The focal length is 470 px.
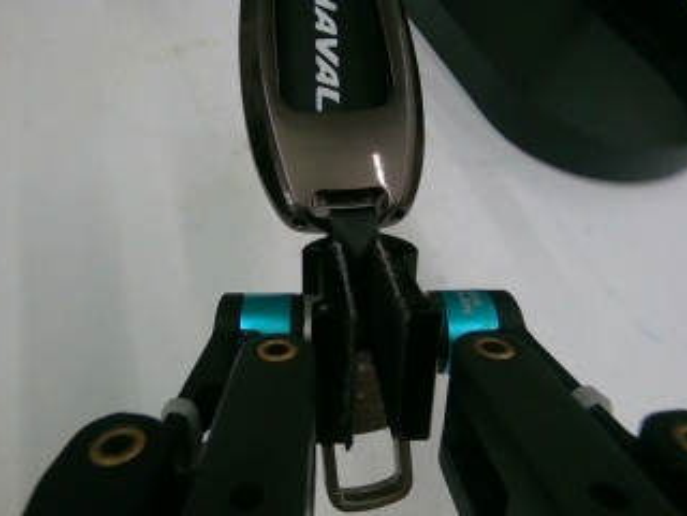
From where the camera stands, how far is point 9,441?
0.17 meters

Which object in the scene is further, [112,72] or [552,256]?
[112,72]

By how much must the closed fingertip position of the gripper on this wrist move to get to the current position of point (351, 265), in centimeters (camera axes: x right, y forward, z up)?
(0.1, -1.9, 0.5)

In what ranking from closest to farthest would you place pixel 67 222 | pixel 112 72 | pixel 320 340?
pixel 320 340 → pixel 67 222 → pixel 112 72

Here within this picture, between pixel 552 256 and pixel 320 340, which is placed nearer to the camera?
pixel 320 340

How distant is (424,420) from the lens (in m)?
0.08

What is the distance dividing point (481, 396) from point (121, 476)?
0.150ft

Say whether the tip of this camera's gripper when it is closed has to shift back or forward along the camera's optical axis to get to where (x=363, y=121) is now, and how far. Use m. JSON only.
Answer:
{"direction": "back", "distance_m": 0.019}

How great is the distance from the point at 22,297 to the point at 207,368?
17.8 cm

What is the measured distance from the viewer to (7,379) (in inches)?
7.28

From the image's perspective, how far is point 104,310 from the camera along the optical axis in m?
0.20

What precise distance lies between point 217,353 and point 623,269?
0.23 meters

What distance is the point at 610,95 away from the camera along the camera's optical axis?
1.012ft

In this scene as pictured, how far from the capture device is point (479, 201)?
25.6 cm

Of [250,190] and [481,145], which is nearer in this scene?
[250,190]

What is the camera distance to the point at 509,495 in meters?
0.06

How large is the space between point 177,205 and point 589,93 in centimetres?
26.4

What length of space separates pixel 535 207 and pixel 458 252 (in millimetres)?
55

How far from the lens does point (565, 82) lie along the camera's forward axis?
1.022 ft

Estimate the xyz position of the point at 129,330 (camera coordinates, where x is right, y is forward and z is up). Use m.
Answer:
(-0.095, 0.201, -0.032)

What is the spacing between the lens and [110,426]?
0.06 metres

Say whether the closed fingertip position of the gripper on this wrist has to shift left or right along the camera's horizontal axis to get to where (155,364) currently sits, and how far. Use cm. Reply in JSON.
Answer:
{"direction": "left", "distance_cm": 8.1}

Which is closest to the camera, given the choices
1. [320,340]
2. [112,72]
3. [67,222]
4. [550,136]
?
[320,340]

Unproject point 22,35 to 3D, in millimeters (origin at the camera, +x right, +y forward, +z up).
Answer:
(-212, 290, 147)

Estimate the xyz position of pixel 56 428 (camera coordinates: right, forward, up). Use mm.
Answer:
(-115, 178, -69)

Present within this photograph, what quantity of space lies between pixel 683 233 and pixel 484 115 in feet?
0.40

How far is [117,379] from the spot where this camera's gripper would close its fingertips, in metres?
0.13
